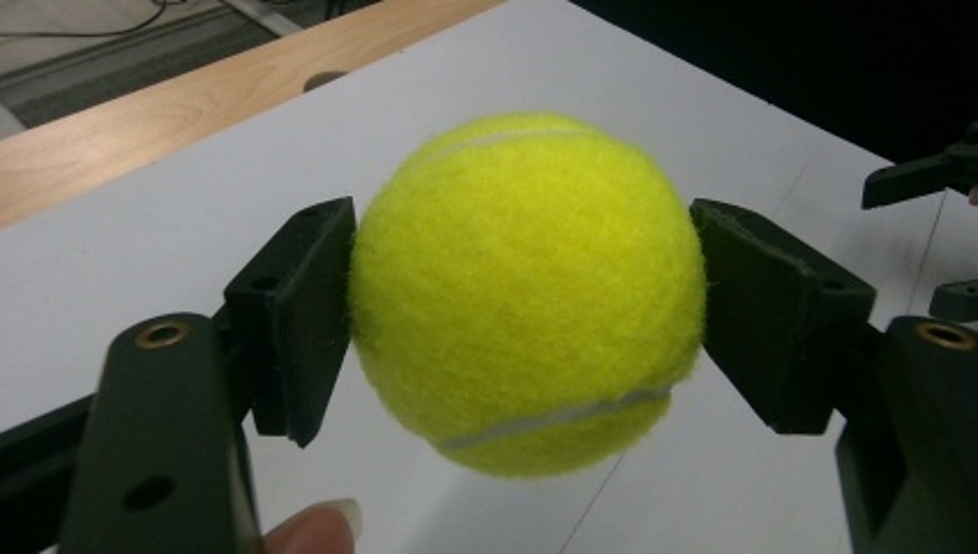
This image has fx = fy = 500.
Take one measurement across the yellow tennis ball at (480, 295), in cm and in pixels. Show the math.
Actual size ≈ 6.6 cm
Endpoints: (351, 295), (704, 295)
Apparent size = 704 − 351 = 353 px
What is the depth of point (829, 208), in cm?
35.6
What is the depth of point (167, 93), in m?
0.365
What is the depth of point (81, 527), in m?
0.047
